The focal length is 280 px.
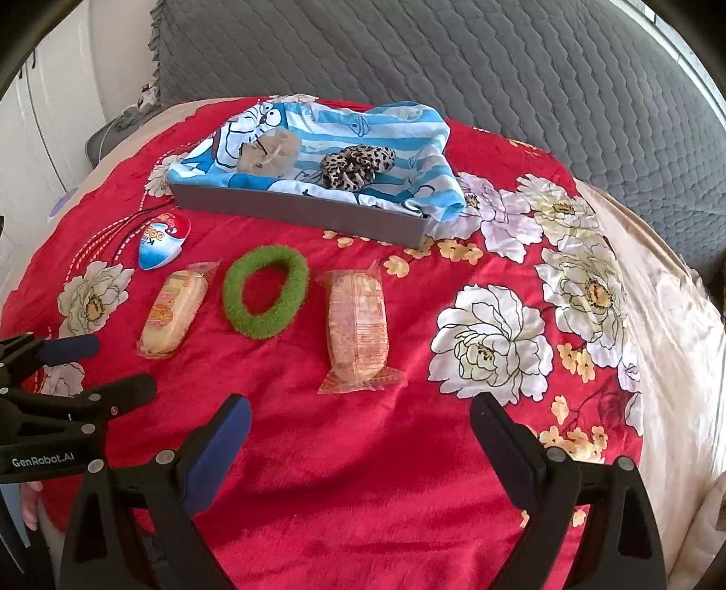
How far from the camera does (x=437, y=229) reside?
0.791ft

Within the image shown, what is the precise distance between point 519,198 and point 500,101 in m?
0.306

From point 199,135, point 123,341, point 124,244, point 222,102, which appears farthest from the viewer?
point 222,102

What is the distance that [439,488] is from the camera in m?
0.122

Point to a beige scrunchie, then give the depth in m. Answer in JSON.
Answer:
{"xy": [269, 153], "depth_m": 0.253}

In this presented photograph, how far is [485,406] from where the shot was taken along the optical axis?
89 millimetres

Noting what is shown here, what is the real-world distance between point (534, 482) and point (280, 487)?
4.99 inches

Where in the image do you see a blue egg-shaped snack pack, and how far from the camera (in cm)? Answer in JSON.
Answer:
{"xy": [163, 244], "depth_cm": 19.9}

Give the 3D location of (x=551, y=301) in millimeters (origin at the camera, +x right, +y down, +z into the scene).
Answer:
(156, 3, 198)

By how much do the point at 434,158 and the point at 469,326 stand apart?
0.151 meters

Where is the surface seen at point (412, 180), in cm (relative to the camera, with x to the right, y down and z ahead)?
(4.4, -10.4, 23.9)

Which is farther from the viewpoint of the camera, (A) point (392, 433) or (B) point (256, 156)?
(B) point (256, 156)

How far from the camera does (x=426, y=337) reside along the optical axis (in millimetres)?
179

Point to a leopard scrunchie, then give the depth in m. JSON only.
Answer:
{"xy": [356, 167], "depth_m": 0.243}

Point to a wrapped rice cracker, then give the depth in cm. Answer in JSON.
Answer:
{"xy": [173, 311], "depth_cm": 16.7}

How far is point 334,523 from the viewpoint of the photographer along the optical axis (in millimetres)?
111

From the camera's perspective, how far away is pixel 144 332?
15.7cm

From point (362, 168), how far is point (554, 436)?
0.261m

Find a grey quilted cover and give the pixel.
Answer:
(457,54)

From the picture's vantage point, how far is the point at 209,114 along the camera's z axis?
1.259 ft

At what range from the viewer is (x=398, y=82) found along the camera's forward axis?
424mm

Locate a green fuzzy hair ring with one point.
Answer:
(265,291)
